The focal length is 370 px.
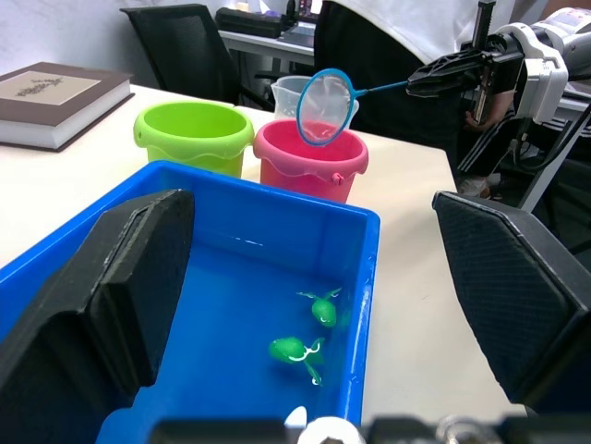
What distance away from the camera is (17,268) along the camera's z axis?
0.654 feet

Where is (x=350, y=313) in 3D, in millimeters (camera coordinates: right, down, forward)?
(34, 55, 215)

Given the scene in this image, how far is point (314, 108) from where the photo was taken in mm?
385

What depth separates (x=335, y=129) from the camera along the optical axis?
1.296 feet

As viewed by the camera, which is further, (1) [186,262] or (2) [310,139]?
(2) [310,139]

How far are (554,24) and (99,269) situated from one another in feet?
1.603

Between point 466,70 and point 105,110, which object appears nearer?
point 466,70

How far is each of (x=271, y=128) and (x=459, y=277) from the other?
31.6cm

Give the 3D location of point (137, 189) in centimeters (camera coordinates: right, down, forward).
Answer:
(-12.3, -2.4, 28.6)

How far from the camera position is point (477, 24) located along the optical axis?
341 millimetres

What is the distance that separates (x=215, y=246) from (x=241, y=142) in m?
0.105

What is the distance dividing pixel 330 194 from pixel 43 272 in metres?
0.232

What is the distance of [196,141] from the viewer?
33.9 centimetres

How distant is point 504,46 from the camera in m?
0.345

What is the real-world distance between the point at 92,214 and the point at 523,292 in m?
0.252

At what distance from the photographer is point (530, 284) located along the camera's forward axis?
63mm

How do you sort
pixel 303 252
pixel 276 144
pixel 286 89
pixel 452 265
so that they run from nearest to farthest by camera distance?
pixel 452 265 < pixel 303 252 < pixel 276 144 < pixel 286 89

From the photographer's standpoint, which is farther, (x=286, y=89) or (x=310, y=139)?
(x=286, y=89)

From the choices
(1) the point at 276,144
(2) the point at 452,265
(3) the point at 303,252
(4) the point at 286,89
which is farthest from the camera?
(4) the point at 286,89

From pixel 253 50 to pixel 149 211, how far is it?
125.2 cm

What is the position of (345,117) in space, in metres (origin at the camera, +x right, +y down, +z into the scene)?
(0.056, -0.109, 0.385)

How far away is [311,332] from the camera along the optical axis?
272 millimetres

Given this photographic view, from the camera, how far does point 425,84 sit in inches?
14.47
